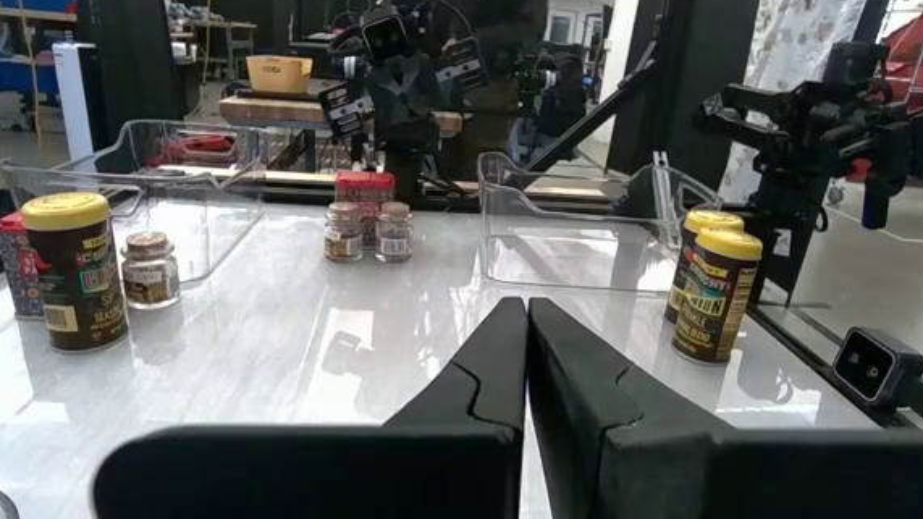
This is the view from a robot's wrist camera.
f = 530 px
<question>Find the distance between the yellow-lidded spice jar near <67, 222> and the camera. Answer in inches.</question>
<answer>13.8in</answer>
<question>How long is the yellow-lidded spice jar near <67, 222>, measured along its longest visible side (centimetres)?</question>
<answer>11.3cm</answer>
